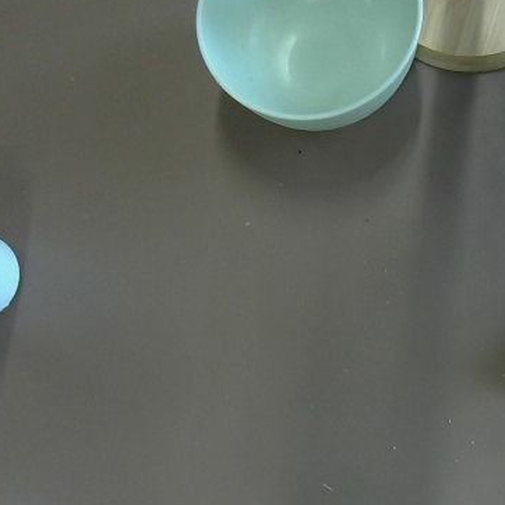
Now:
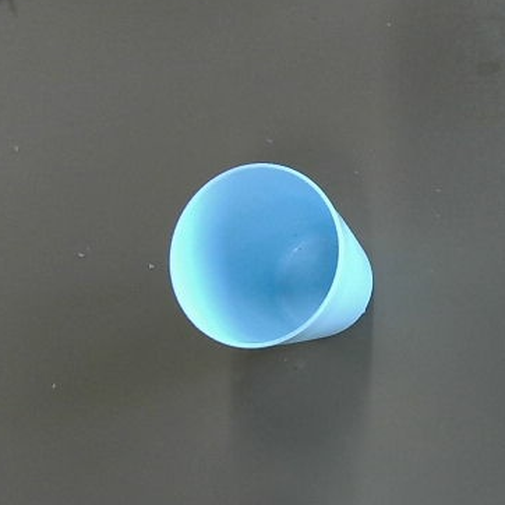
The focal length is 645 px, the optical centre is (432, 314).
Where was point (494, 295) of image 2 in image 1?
[112, 305]
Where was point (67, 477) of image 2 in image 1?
out of view
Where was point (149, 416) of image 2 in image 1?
out of view
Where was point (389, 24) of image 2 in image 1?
[74, 80]
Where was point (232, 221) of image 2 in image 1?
out of view
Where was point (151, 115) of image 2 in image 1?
out of view
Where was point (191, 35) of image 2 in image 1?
out of view
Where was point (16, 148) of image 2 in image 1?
out of view
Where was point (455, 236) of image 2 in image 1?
[92, 255]
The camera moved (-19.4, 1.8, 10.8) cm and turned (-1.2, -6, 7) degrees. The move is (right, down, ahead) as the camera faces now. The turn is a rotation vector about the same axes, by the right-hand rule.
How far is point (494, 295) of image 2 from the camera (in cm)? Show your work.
In image 1: (112, 305)
Lens distortion: small
Without the rotation = (112, 305) rotated by (1.2, 6, -7) degrees = (193, 326)
Parallax in x = 193 - 494 = -301 px
Pixels from centre = 193 - 432 = -239 px
Depth = (focal length * move right - pixels from centre * move ahead) / parallax = (645 * (-19.4) - (-239) * 10.8) / (-301) = (-12513 - (-2581.2)) / (-301) = -9931.8 / (-301) = 33.0 cm
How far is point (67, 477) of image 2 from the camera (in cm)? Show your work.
In image 1: out of view, so can't triangulate
Depth by eye: about 36.1 cm
